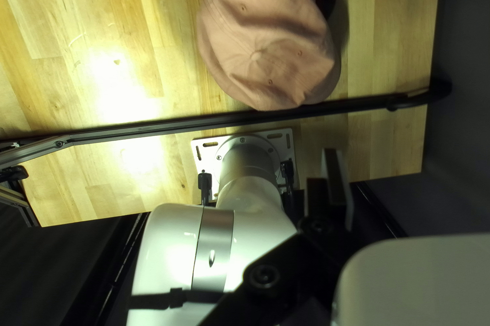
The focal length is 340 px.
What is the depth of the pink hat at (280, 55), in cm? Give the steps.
Actual size: about 18.7 cm
Edge pixels: (201, 55), (336, 55)
Size in pixels = 336 - 201 = 135 px
Depth = focal length * actual size / size in pixels = 340 * 18.7 / 135 = 47.1 cm
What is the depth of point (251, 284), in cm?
9.1
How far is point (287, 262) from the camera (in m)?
0.10
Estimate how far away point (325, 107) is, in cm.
62.5
